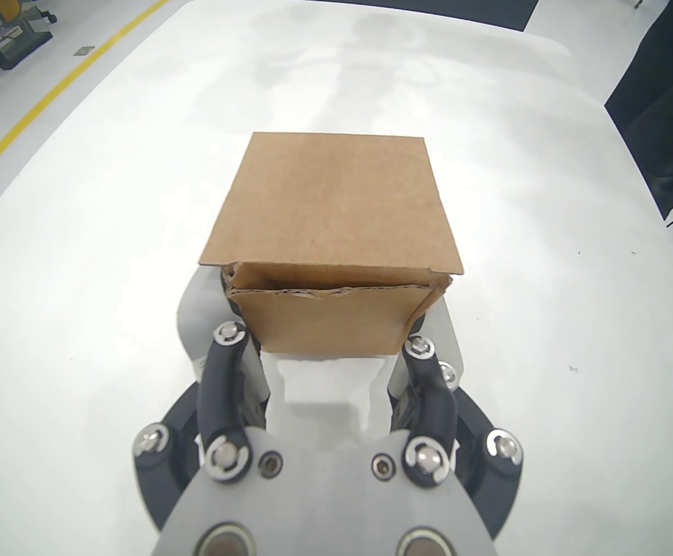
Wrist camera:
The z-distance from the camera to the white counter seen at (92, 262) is 176mm.
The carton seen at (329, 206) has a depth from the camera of 95mm.
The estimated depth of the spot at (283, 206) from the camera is 94mm.
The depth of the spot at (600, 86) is 1720mm.
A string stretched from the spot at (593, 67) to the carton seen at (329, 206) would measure 3094mm.
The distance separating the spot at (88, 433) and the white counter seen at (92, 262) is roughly 113mm.
